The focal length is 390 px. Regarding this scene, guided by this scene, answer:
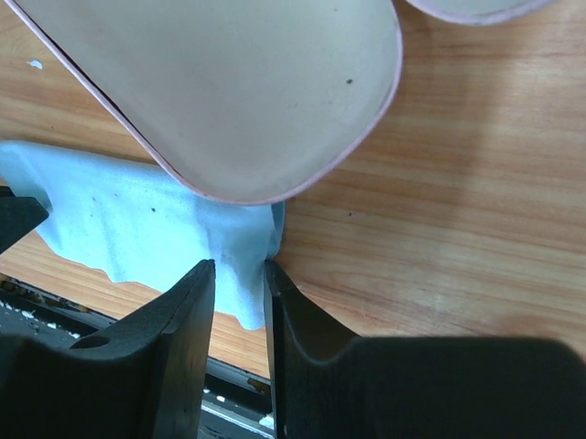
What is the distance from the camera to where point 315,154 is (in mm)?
87

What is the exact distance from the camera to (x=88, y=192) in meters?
0.16

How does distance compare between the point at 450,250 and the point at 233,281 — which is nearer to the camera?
the point at 450,250

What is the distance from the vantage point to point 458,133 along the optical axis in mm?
104

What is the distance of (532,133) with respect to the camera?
9.9 centimetres

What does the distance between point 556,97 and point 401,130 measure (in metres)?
0.03

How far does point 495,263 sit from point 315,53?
0.258 feet

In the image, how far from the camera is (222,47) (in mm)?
101

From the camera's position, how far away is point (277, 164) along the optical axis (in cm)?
8.9

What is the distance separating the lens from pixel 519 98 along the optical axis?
9.6cm

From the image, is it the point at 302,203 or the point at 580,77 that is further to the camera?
the point at 302,203

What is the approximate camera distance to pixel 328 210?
5.09 inches

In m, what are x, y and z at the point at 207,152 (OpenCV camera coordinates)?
(-0.020, -0.016, 0.089)

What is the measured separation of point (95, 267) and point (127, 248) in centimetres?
3.1

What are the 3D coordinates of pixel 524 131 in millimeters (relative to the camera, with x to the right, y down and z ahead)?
(55, -21, 99)

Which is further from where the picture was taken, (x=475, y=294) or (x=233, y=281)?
(x=233, y=281)

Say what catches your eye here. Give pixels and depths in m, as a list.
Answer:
- case (236, 81): 0.100 m

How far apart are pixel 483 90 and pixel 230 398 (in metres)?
0.20
